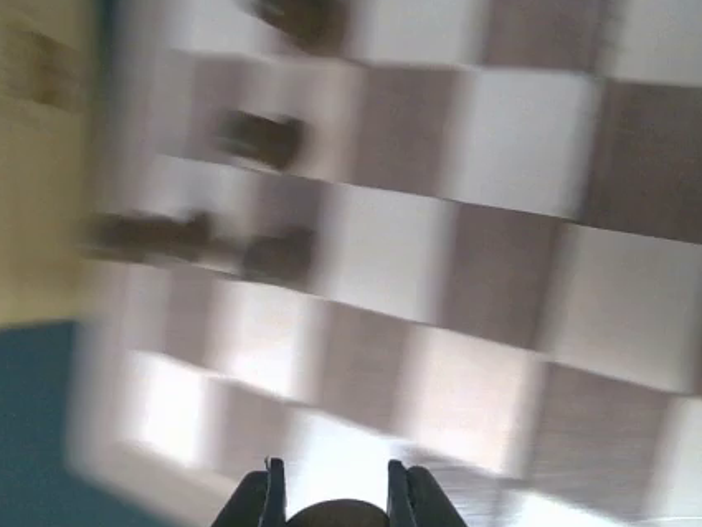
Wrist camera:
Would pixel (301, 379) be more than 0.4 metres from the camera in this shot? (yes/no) No.
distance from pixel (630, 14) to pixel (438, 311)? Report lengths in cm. Roughly 8 centimetres.
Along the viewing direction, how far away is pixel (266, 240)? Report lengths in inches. Roughly 7 inches.
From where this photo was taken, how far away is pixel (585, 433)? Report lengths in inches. Roughly 6 inches.
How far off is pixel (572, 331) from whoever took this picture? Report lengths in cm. Roughly 14 centimetres.
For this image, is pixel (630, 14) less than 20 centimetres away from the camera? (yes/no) Yes.
